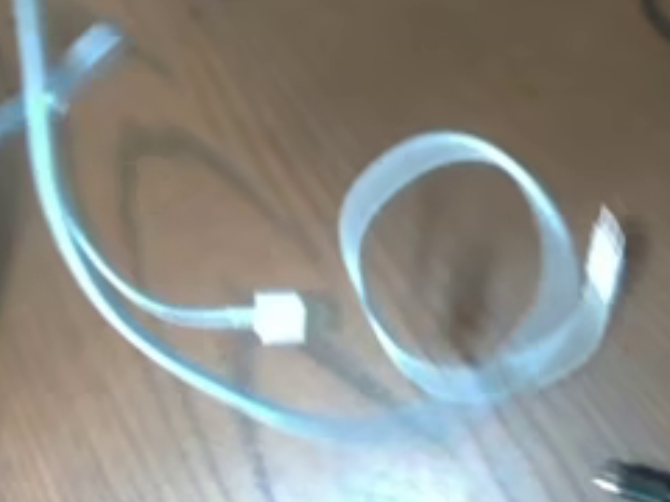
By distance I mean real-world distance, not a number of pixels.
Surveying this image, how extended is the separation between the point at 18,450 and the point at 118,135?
0.153 m

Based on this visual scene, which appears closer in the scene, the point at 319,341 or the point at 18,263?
the point at 319,341

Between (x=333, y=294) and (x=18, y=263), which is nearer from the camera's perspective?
(x=333, y=294)

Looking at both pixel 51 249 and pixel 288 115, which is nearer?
pixel 288 115

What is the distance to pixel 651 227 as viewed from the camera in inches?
12.06

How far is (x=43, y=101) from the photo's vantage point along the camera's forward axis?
463mm

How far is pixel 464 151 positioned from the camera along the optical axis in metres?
0.346

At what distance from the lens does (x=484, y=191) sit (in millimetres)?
338

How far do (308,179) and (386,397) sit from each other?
9.7 centimetres

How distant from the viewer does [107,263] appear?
16.39 inches

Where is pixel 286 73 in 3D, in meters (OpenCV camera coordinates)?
(-0.021, -0.077, 0.395)

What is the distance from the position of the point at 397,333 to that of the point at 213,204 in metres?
0.107

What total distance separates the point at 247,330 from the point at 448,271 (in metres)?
0.089

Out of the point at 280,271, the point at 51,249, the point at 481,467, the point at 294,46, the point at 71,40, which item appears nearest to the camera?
the point at 481,467

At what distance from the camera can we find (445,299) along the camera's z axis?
335mm

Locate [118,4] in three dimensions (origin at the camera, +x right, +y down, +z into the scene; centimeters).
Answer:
(-10.8, -12.3, 45.5)

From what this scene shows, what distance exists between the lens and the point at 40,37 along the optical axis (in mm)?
476

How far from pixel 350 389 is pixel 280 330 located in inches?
1.57

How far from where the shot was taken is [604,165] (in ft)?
1.048

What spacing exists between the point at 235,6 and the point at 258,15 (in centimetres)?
1.4

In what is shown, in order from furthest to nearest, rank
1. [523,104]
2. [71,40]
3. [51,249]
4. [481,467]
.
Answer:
[71,40]
[51,249]
[523,104]
[481,467]

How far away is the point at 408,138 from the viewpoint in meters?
0.359

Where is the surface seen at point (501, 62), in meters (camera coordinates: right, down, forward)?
(0.064, -0.072, 0.347)
